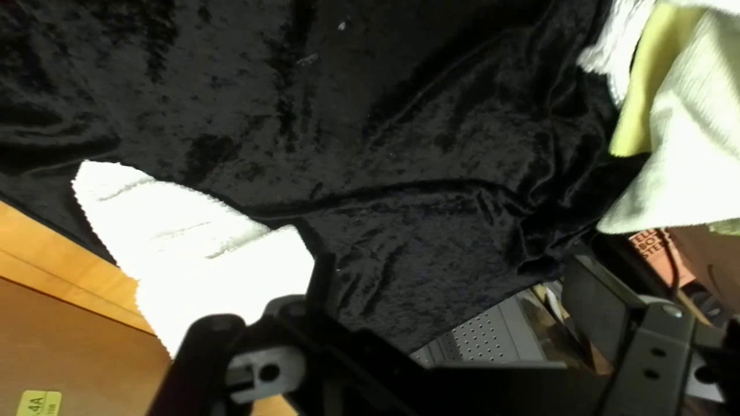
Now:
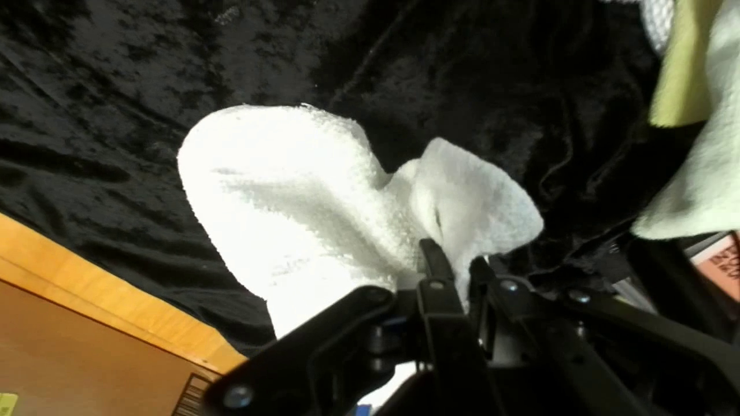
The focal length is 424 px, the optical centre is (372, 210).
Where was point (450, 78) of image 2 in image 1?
[473, 115]
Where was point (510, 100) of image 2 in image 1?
[514, 132]
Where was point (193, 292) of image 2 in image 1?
hidden
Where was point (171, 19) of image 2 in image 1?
[256, 58]
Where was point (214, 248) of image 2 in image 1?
hidden
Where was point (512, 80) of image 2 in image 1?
[517, 118]
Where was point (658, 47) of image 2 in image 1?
[617, 103]
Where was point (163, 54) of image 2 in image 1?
[243, 84]
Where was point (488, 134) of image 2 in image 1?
[494, 157]
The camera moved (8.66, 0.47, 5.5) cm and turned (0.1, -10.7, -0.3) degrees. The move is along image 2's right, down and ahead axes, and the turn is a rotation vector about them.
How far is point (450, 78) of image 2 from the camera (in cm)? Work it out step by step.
In image 1: (473, 115)
Lens distortion: small
Without the rotation = (473, 115) rotated by (-0.1, 10.7, 0.3) degrees = (562, 110)
Parallax in x = 562 - 450 = 112 px
Pixels from centre = 562 - 372 = 190 px
Depth = (focal length * move right - pixels from centre * move ahead) / parallax = (424 * 8.66 - 190 * 5.5) / 112 = (3671.84 - 1045) / 112 = 2626.84 / 112 = 23.5 cm
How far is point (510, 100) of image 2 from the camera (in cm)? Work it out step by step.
In image 1: (514, 132)
Lens distortion: small
Without the rotation = (514, 132) rotated by (-0.1, 10.7, 0.3) degrees = (610, 127)
Parallax in x = 610 - 510 = 100 px
Pixels from centre = 610 - 372 = 238 px
Depth = (focal length * move right - pixels from centre * move ahead) / parallax = (424 * 8.66 - 238 * 5.5) / 100 = (3671.84 - 1309) / 100 = 2362.84 / 100 = 23.6 cm
